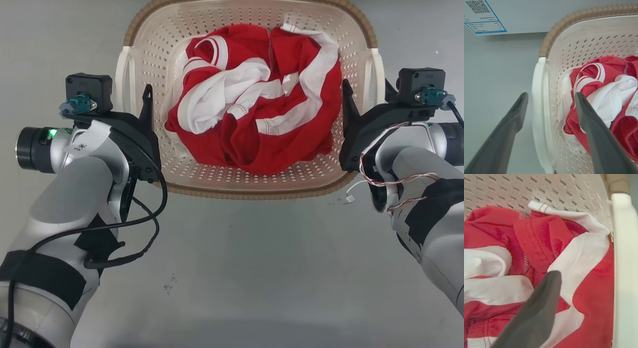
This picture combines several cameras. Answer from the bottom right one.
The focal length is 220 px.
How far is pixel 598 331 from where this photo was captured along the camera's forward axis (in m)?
0.16

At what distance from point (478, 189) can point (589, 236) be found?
0.355ft

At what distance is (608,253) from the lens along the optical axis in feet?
0.57

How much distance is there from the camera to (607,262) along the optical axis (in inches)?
6.78

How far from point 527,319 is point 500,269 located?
0.13m

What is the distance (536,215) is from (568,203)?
0.111ft

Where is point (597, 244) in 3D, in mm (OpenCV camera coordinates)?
(36, -13, 175)

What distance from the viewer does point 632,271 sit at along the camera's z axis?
0.222ft

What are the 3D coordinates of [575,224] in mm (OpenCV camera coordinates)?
(20, -31, 192)

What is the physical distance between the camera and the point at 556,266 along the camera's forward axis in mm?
181

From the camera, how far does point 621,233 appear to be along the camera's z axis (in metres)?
0.07

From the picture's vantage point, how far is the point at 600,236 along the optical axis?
0.17 m

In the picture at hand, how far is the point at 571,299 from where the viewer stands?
0.17 metres

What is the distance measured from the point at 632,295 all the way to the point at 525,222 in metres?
0.15

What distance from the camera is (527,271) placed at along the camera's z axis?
0.716ft

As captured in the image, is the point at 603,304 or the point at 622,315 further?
the point at 603,304

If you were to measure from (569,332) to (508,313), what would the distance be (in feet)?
0.19

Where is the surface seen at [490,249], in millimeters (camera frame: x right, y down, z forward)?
(-50, -9, 215)

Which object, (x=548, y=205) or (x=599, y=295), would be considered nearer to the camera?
(x=599, y=295)

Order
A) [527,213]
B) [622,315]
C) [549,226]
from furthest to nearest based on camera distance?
1. [527,213]
2. [549,226]
3. [622,315]

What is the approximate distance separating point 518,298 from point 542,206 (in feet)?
0.27

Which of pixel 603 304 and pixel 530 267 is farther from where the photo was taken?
pixel 530 267

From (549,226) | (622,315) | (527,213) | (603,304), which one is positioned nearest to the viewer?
(622,315)
